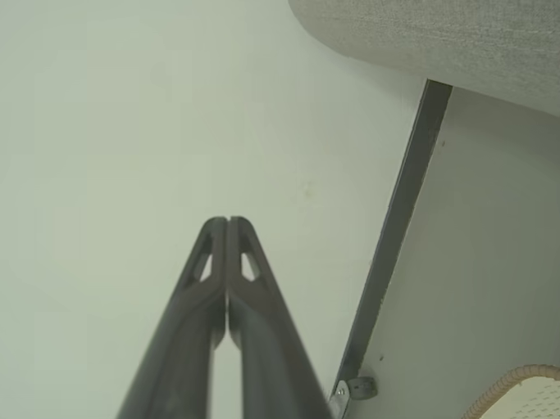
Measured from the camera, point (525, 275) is 566 mm away.
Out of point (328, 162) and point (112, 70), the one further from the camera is point (328, 162).
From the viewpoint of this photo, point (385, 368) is 868 mm away.
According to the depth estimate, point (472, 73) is 241 mm from the camera.
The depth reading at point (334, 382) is 971 mm.
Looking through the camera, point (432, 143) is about 726 mm away.
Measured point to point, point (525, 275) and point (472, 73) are 428 mm apart.
